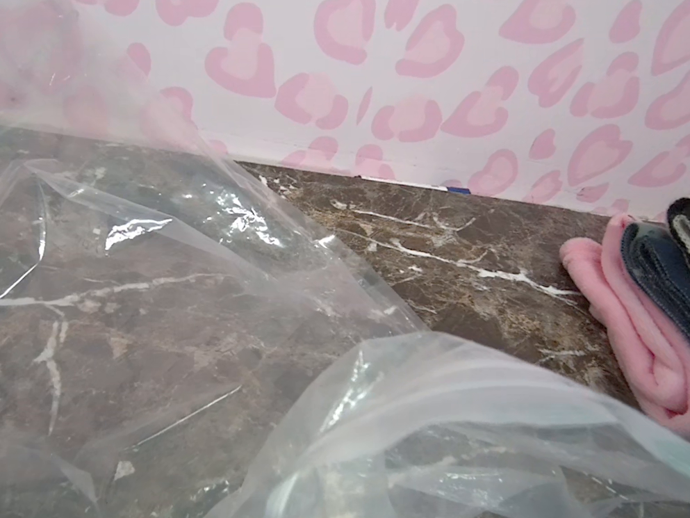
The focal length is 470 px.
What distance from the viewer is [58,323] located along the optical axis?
0.261 meters

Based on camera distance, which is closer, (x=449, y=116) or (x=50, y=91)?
(x=50, y=91)

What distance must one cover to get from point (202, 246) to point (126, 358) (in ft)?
0.365

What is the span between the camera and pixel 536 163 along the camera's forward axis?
595 mm

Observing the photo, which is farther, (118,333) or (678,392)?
(678,392)

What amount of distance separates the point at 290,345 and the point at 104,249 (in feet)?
0.483

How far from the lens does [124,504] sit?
0.691 feet

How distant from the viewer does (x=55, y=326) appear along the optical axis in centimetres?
25.9

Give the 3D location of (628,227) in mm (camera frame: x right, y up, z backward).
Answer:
(247, 25, -466)

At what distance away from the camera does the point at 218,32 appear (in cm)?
40.3

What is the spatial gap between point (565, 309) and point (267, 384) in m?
0.308

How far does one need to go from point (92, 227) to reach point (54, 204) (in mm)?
36

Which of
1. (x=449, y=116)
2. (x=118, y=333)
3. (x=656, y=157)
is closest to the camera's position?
(x=118, y=333)

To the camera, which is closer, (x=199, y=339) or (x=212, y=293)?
(x=199, y=339)

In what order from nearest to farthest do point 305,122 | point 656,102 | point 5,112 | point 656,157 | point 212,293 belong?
point 212,293 < point 5,112 < point 305,122 < point 656,102 < point 656,157

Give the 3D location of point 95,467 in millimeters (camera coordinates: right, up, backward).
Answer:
(-128, -100, -216)

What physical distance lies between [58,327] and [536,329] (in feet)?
1.236

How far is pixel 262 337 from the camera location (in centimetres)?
31.2

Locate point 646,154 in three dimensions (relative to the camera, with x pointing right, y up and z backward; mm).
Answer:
(349, 114, -627)

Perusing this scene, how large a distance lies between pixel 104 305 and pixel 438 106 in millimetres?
379

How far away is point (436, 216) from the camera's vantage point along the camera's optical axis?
50.0cm

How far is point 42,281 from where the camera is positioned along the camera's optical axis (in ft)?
0.907

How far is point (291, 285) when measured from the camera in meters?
0.357
